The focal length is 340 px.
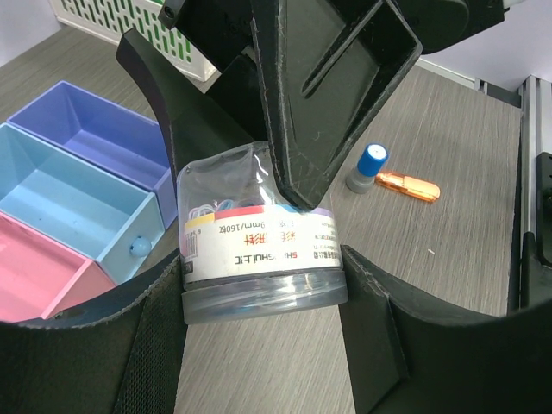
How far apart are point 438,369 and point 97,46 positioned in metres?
0.593

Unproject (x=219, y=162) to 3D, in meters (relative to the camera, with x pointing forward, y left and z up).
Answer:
(0.113, 0.019, 0.015)

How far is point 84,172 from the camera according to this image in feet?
1.066

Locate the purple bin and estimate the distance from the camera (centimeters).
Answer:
(86,129), 40.7 centimeters

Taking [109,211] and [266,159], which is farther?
[109,211]

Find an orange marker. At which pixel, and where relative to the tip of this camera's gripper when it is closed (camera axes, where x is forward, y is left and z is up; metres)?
(410, 185), offset (0.281, -0.173, 0.048)

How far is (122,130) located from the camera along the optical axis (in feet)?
1.247

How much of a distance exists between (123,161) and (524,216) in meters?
0.517

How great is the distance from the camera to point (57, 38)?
0.494m

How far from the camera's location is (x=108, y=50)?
0.497m

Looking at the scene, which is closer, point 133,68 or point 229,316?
point 229,316

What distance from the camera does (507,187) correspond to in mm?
472

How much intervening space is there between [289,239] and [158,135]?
0.302m

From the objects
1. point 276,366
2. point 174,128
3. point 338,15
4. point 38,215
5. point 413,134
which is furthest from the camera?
point 413,134

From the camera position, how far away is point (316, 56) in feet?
0.378

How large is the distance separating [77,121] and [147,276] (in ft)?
1.223

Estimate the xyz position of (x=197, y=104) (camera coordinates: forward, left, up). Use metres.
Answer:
(0.187, 0.044, 0.058)

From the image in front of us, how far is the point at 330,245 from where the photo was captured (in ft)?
0.369

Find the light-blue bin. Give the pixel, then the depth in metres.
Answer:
(60,198), 0.359 metres

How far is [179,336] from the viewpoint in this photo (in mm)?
118
